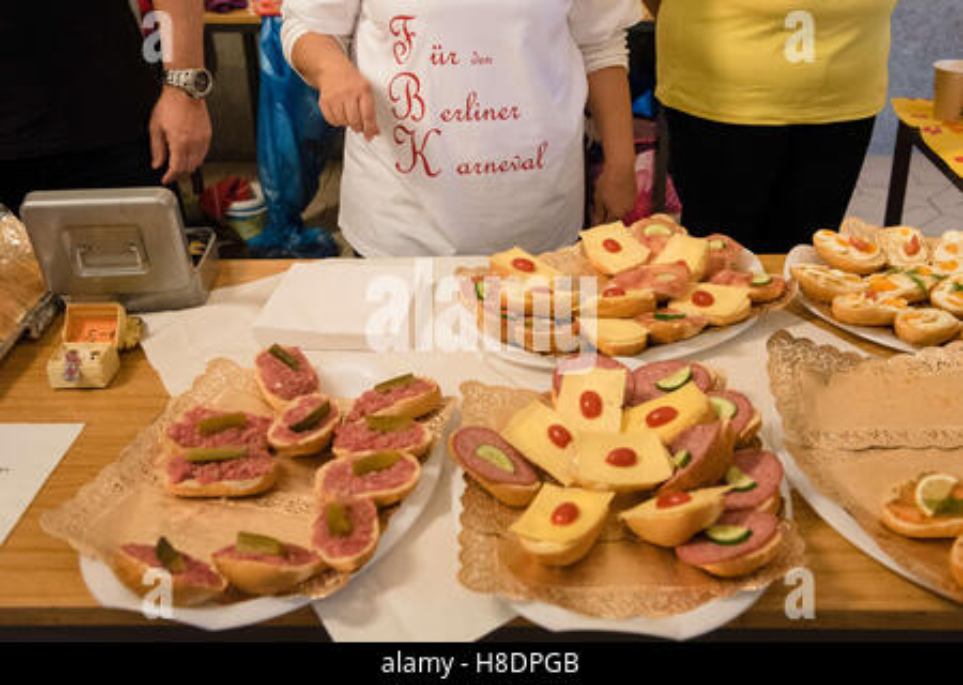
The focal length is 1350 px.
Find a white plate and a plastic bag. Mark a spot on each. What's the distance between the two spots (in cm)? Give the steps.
White plate: at (283, 604), depth ~ 110.7 cm
Plastic bag: at (289, 155), depth ~ 293.9 cm
Gap in the image plane ~ 67.2 cm
Depth gap = 293.9 - 110.7 = 183.2 cm
Distance = sqrt(gap in the image plane**2 + depth gap**2) = sqrt(67.2**2 + 183.2**2) = 195.1 cm
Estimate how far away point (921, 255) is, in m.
1.561
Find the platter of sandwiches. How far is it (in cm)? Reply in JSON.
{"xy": [262, 491], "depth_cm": 120.9}
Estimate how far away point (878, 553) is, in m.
1.147
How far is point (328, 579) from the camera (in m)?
1.125
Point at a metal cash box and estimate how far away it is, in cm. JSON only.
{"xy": [120, 247], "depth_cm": 147.5}
